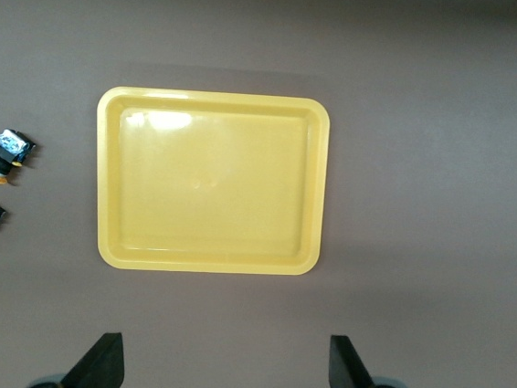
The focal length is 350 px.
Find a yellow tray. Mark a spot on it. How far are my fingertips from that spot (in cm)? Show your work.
Where the fingertips would meet: at (230, 342), depth ≈ 16.4 cm
Yellow tray: at (211, 178), depth ≈ 54.4 cm
Ahead = object depth − fingertip depth = 54.4 − 16.4 = 38.0 cm
Right of the fingertips ≈ -5.4 cm
Down from the fingertips ≈ -11.5 cm
Straight-line distance = √(ahead² + right² + down²) = √(38.0² + (-5.4)² + (-11.5)²) = 40.1 cm
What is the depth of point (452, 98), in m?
0.547
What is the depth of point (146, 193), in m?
0.542
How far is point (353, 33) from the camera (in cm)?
52.7
